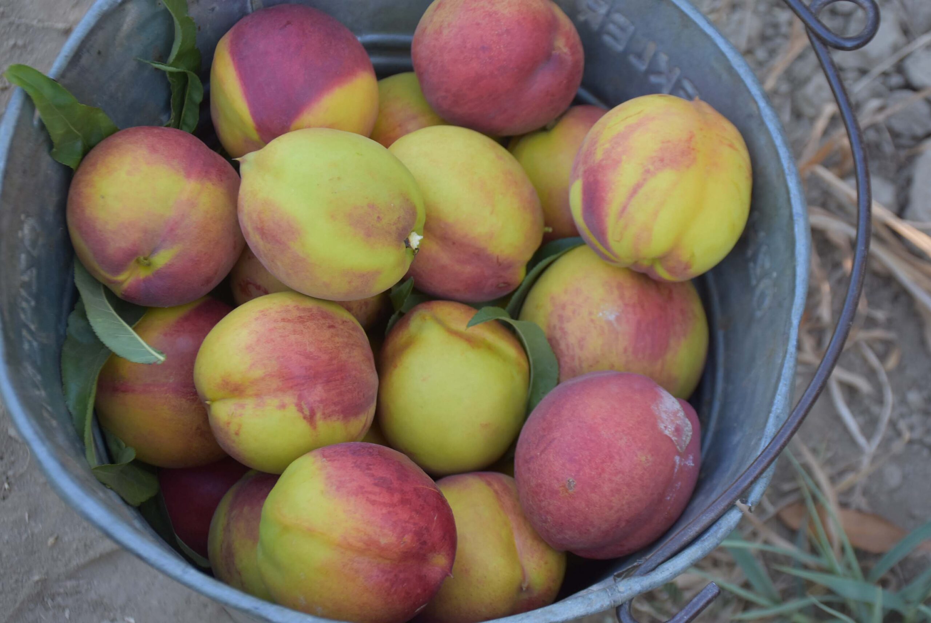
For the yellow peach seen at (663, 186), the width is 0.06 meters.
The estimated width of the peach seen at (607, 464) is 0.07 meters.
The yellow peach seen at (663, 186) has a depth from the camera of 0.39 meters.
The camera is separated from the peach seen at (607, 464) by 0.37 meters.
